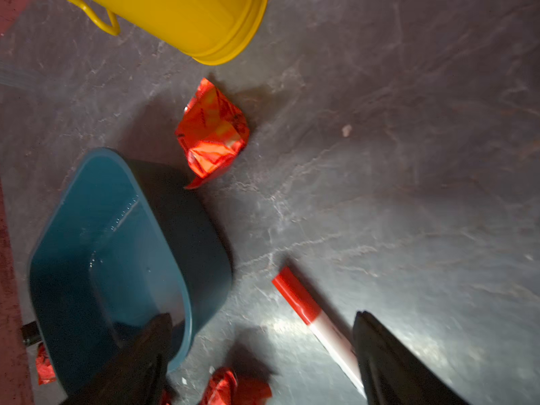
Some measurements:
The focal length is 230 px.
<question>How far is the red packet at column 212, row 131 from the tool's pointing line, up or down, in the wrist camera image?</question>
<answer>5.7 centimetres up</answer>
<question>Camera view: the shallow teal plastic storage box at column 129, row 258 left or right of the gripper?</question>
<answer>Left</answer>
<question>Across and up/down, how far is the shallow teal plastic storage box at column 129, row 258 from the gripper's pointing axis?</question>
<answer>15.6 centimetres to the left, 9.2 centimetres down</answer>
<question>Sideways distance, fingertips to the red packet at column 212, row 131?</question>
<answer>3.2 centimetres to the left</answer>
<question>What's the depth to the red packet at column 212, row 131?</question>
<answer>About 15.3 centimetres</answer>
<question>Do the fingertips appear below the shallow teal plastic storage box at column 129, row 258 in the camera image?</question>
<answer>Yes</answer>
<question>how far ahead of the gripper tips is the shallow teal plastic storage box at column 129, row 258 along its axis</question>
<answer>About 14.9 centimetres</answer>
